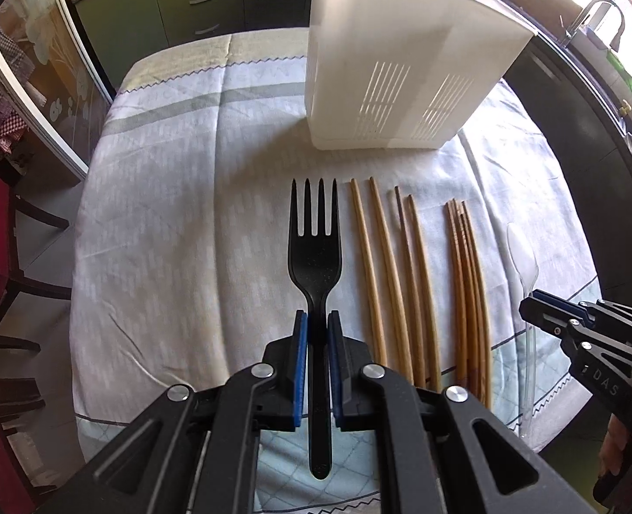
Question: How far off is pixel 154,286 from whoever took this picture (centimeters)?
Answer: 17.1

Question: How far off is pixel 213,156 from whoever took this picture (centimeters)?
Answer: 20.3

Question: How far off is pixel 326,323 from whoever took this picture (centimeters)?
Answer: 11.9

